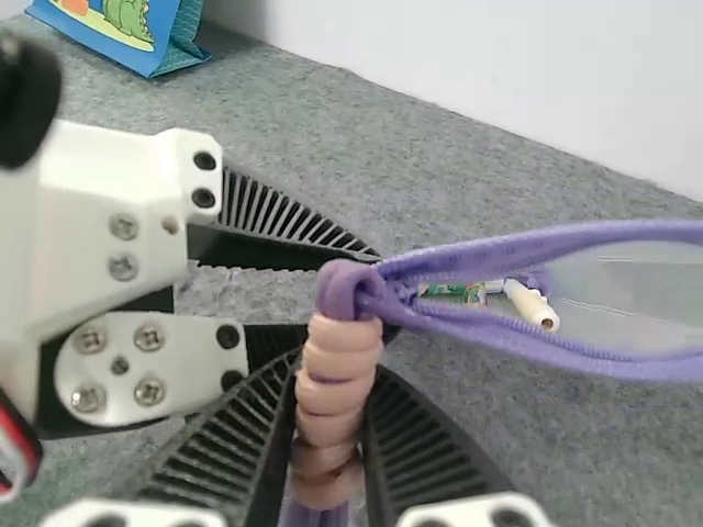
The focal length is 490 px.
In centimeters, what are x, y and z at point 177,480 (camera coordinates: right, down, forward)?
(-3.0, 3.5, 8.1)

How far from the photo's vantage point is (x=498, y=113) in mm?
488

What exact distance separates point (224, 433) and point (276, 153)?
1.214ft

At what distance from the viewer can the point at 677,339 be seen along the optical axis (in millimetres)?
330

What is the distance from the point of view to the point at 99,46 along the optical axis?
1.674ft

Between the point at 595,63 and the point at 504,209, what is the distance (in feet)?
0.481

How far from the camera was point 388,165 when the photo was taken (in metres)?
0.436

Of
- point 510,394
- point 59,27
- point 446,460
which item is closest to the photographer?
point 446,460

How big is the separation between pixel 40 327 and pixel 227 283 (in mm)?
235

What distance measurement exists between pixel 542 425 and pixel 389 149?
0.889 ft

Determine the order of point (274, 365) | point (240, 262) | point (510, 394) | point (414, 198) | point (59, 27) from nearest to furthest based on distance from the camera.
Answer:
1. point (274, 365)
2. point (240, 262)
3. point (510, 394)
4. point (414, 198)
5. point (59, 27)

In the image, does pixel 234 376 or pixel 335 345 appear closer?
pixel 335 345

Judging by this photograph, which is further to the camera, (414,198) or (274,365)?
(414,198)

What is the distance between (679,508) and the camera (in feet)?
0.839

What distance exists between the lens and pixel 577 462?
269 millimetres

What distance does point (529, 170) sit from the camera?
0.446 m

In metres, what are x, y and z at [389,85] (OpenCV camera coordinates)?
(0.029, -0.193, 0.533)

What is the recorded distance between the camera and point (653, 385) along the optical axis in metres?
0.304

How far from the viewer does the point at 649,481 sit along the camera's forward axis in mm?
265

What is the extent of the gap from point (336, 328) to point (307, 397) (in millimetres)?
16

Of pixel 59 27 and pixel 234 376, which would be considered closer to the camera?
pixel 234 376

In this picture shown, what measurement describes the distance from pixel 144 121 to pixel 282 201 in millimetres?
366

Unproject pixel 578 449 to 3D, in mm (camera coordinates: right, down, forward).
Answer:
(119, 102, 274)
